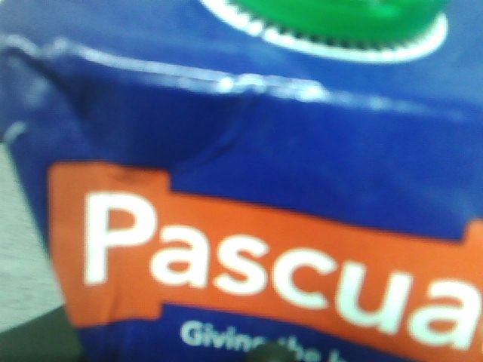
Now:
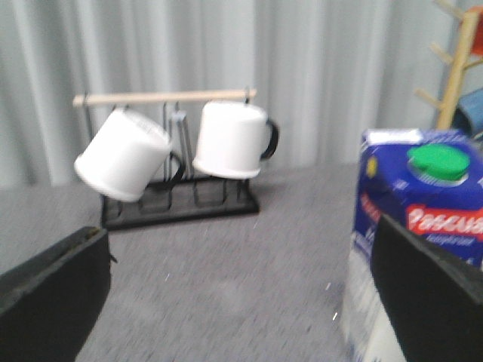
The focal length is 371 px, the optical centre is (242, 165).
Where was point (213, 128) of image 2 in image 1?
out of view
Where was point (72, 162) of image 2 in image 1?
out of view
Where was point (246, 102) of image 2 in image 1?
out of view
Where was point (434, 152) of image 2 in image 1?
out of view
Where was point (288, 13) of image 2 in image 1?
out of view
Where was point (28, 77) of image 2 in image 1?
out of view
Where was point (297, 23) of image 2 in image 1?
out of view
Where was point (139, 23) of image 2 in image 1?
out of view
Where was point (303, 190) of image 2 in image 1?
hidden
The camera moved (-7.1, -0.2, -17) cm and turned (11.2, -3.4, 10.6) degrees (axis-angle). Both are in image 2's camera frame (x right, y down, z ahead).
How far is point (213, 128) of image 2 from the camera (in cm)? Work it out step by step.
Match in image 1: out of view, so can't triangulate
Estimated depth ≈ 47.5 cm
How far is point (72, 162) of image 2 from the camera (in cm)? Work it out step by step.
Match in image 1: out of view, so can't triangulate
Estimated depth ≈ 66.1 cm
